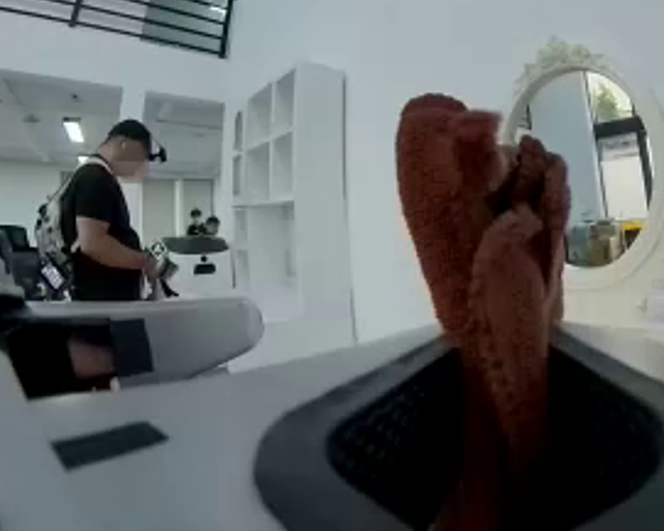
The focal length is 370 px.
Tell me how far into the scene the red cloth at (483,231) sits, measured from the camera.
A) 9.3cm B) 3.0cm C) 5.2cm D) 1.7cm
A) 9.3cm
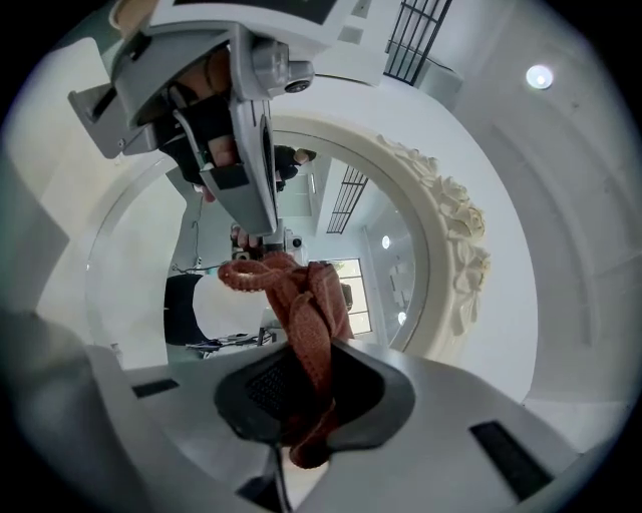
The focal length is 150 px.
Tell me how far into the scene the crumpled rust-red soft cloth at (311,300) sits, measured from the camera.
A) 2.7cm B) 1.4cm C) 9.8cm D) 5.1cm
C) 9.8cm
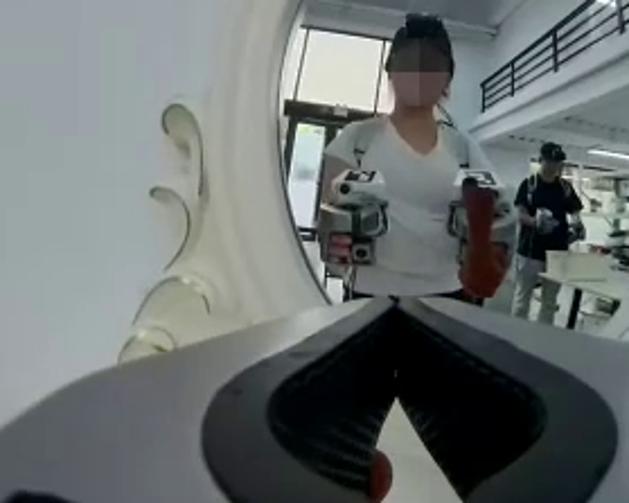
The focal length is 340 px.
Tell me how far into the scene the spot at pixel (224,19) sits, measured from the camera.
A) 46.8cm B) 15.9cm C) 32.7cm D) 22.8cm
D) 22.8cm
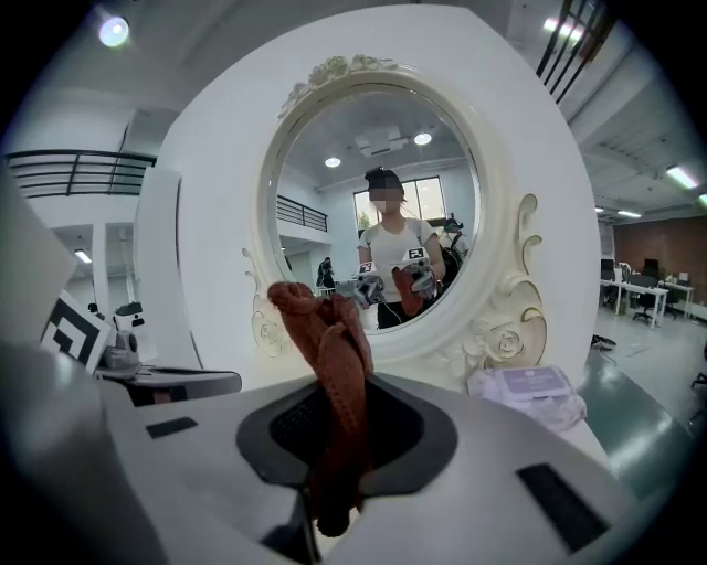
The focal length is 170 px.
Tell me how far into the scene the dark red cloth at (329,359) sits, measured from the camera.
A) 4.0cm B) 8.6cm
B) 8.6cm
